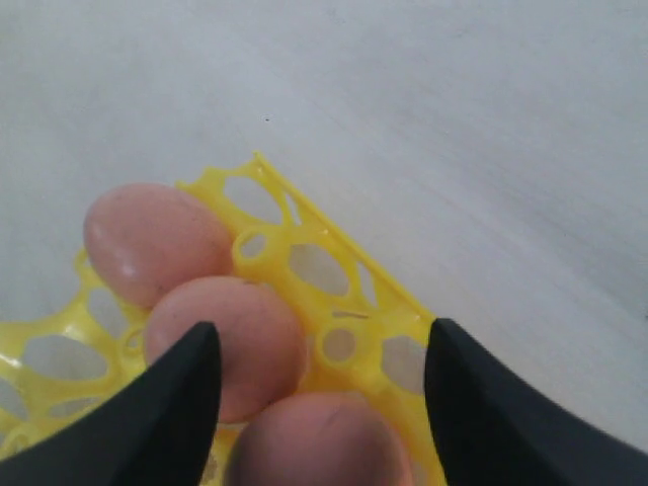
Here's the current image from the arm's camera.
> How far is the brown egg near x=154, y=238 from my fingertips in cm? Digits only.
7.4
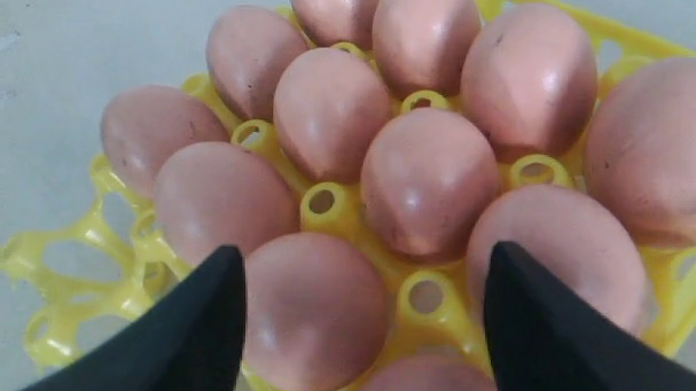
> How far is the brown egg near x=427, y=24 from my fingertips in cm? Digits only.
10.5
